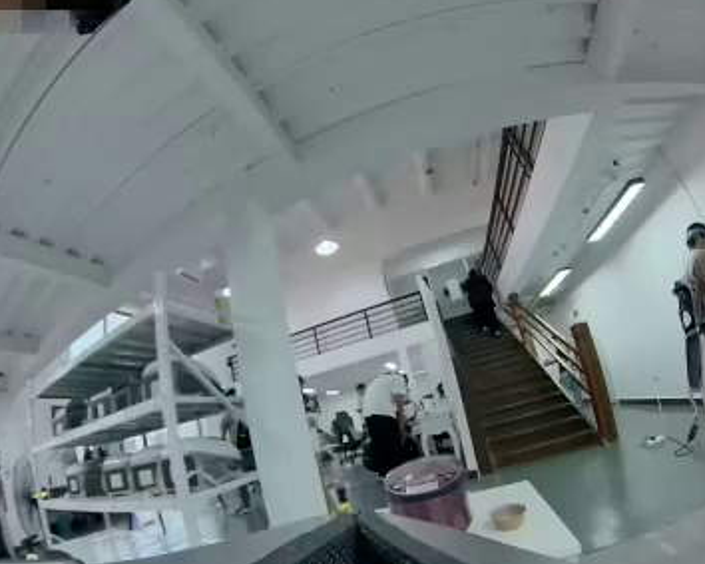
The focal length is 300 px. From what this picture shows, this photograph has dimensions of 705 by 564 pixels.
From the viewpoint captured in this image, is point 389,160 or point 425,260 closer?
point 389,160

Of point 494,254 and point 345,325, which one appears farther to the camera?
point 345,325

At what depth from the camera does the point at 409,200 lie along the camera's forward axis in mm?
8730

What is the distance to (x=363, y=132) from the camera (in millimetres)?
1882

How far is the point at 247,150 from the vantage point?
6.263ft

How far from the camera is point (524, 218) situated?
348.5 cm

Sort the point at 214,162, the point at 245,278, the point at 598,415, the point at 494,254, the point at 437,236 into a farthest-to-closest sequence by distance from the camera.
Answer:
the point at 437,236
the point at 494,254
the point at 598,415
the point at 214,162
the point at 245,278

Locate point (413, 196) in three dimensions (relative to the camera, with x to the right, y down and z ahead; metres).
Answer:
(1.703, -2.477, 8.734)

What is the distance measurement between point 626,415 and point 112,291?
595.6 centimetres

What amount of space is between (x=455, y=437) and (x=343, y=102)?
3221 millimetres

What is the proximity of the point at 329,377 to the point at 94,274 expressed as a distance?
248.96 inches

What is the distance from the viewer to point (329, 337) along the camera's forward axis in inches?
319.11

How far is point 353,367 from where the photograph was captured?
7668 millimetres

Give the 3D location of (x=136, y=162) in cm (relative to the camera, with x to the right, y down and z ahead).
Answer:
(-131.4, -81.1, 168.4)

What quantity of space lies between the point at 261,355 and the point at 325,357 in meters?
6.502

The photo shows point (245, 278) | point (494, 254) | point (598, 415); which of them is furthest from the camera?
point (494, 254)

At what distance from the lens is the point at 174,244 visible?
2134 mm

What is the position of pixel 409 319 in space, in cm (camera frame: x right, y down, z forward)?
(149.8, 96.3, 782.8)

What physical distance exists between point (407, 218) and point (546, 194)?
5888 mm

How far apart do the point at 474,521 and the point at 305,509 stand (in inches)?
34.42

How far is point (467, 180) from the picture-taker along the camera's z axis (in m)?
8.180

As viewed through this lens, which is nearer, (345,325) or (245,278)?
(245,278)

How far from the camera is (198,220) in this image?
2.111 metres
